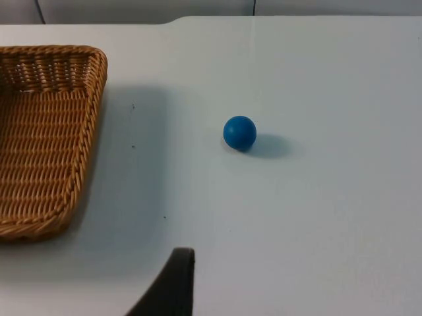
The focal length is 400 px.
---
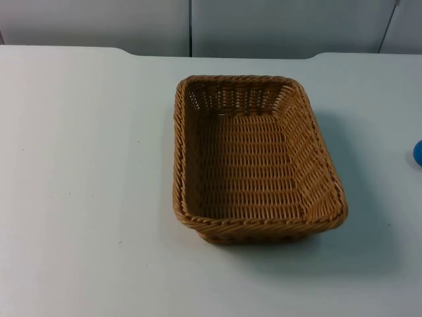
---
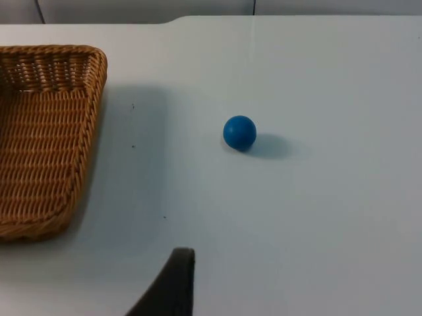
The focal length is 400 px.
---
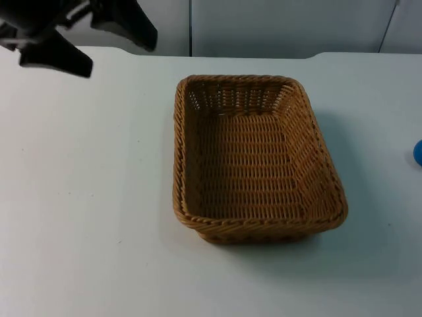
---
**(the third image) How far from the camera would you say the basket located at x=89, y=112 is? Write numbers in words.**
Forty-nine centimetres.

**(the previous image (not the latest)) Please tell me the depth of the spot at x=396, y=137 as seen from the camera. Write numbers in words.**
Fifty-four centimetres.

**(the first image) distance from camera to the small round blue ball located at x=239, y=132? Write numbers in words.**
Forty-nine centimetres.

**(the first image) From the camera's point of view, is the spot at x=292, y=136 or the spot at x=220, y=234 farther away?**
The spot at x=292, y=136.

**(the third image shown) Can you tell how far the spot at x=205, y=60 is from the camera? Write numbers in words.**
Sixty-five centimetres.

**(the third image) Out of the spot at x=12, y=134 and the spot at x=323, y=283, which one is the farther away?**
The spot at x=12, y=134.

